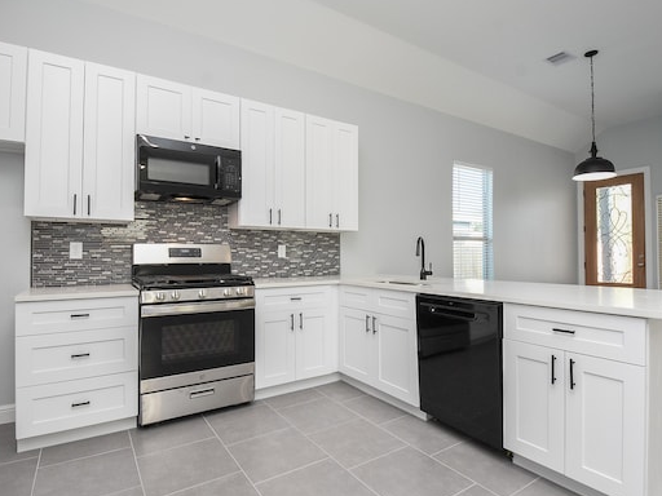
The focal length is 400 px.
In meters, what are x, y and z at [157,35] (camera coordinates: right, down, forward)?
(-1.39, -1.70, 3.17)

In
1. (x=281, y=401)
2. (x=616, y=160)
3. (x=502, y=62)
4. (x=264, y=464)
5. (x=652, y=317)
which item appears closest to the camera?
(x=652, y=317)

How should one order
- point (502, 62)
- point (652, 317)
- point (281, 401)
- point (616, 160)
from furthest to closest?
point (616, 160)
point (502, 62)
point (281, 401)
point (652, 317)

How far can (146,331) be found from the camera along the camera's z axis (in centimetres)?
257

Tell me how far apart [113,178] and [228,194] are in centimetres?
78

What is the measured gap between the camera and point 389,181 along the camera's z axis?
14.8 feet

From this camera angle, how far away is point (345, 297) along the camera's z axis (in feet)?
11.2

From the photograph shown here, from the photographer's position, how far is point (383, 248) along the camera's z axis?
4.45m

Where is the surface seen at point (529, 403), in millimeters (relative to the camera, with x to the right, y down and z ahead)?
(994, 778, 2001)

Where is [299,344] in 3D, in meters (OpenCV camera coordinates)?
(-0.26, 0.78, 3.27)

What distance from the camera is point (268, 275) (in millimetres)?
3675

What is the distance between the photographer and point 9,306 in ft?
8.95

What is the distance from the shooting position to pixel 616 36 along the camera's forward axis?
3.85m

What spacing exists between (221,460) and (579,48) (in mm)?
4907

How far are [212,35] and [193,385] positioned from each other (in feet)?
9.18

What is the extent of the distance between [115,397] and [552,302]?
8.42 feet

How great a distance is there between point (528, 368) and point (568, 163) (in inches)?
241

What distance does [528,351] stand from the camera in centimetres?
200

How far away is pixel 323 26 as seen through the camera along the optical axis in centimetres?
351

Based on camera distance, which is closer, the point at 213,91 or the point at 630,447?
the point at 630,447

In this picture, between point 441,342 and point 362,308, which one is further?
point 362,308

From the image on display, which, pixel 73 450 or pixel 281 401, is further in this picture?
pixel 281 401

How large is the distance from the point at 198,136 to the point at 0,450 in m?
2.30
